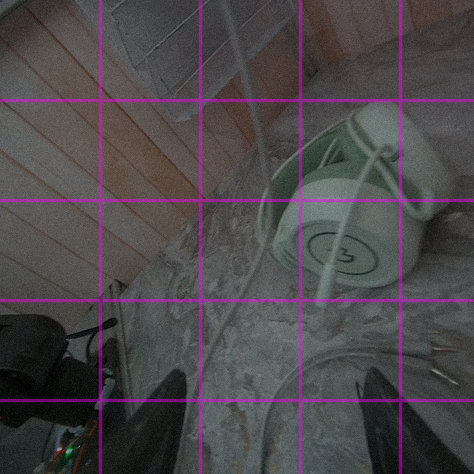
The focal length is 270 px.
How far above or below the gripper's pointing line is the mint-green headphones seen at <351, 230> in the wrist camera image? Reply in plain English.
The mint-green headphones seen at <351, 230> are 1.3 centimetres up.

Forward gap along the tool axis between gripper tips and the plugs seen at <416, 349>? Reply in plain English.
That'd be 6.1 centimetres.

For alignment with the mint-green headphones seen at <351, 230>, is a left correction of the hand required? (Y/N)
N

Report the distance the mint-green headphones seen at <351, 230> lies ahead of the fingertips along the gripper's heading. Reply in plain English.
Close to 8.7 centimetres.

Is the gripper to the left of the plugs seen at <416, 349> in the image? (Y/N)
Y

